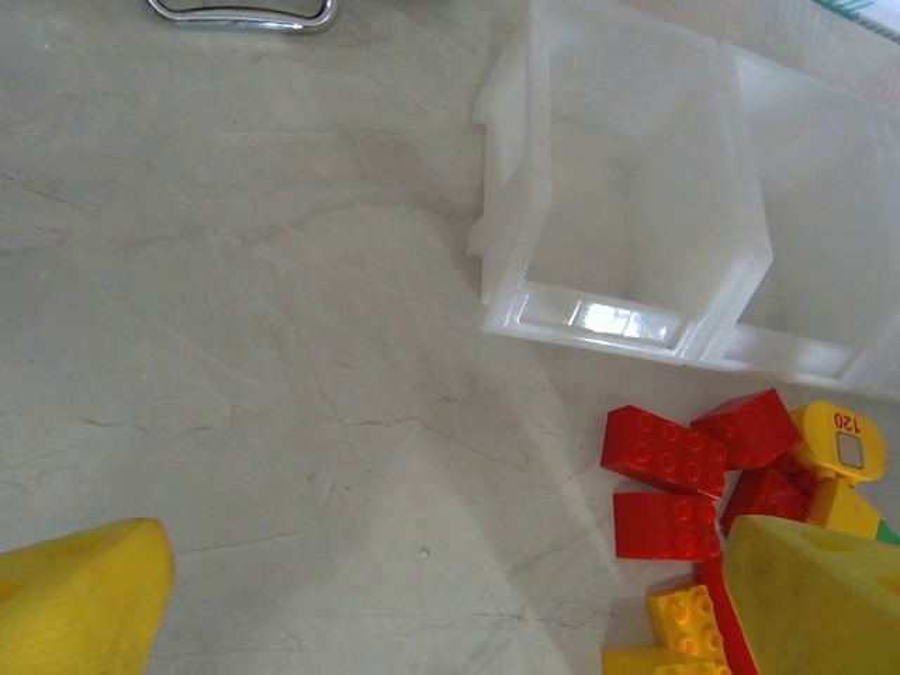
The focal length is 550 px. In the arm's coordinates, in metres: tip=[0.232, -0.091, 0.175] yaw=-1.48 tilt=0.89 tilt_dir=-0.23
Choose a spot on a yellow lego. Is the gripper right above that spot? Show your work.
Yellow lego: at (841, 446)
Where the gripper would land: (307, 556)
Offset right in the picture ~ 0.287 m
Offset up in the picture ~ 0.054 m
Picture right, in the arm's axes = (cos(yaw), sin(yaw)) = (cos(-1.48), sin(-1.48)) = (0.091, -0.996)
Picture up, in the arm's axes = (-sin(yaw), cos(yaw)) = (0.996, 0.091)
Move = offset right * picture right + offset up * picture up = 0.287 * (0.091, -0.996) + 0.054 * (0.996, 0.091) = (0.080, -0.281) m
New position = tip + move = (0.232, -0.091) + (0.080, -0.281) = (0.312, -0.372) m
Distance to move = sqrt(0.080**2 + (-0.281)**2) = 0.292 m
Lined up (within 0.02 m)? 0.292 >= 0.02, so no
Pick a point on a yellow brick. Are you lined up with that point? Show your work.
Yellow brick: at (838, 509)
Where the gripper would land: (307, 556)
Offset right in the picture ~ 0.275 m
Offset up in the picture ~ 0.020 m
Picture right, in the arm's axes = (cos(yaw), sin(yaw)) = (cos(-1.48), sin(-1.48)) = (0.091, -0.996)
Picture up, in the arm's axes = (-sin(yaw), cos(yaw)) = (0.996, 0.091)
Move = offset right * picture right + offset up * picture up = 0.275 * (0.091, -0.996) + 0.020 * (0.996, 0.091) = (0.045, -0.272) m
New position = tip + move = (0.232, -0.091) + (0.045, -0.272) = (0.277, -0.363) m
Distance to move = sqrt(0.045**2 + (-0.272)**2) = 0.276 m
Lined up (within 0.02 m)? 0.276 >= 0.02, so no
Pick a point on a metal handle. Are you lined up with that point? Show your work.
Metal handle: at (301, 24)
Where the gripper would land: (307, 556)
Offset right in the picture ~ -0.028 m
Offset up in the picture ~ 0.276 m
Picture right, in the arm's axes = (cos(yaw), sin(yaw)) = (cos(-1.48), sin(-1.48)) = (0.091, -0.996)
Picture up, in the arm's axes = (-sin(yaw), cos(yaw)) = (0.996, 0.091)
Move = offset right * picture right + offset up * picture up = -0.028 * (0.091, -0.996) + 0.276 * (0.996, 0.091) = (0.272, 0.053) m
New position = tip + move = (0.232, -0.091) + (0.272, 0.053) = (0.504, -0.038) m
Distance to move = sqrt(0.272**2 + 0.053**2) = 0.277 m
Lined up (within 0.02 m)? 0.277 >= 0.02, so no
